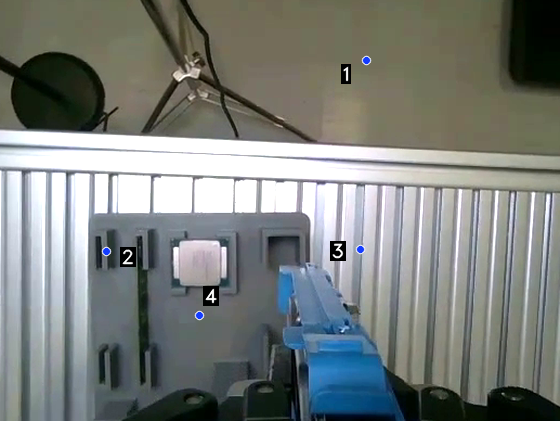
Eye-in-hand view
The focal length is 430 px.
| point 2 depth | 38.0cm |
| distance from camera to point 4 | 40.3cm |
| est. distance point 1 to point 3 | 101.7cm |
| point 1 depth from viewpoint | 130.8cm |
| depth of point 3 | 43.6cm |
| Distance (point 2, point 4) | 10.3cm |
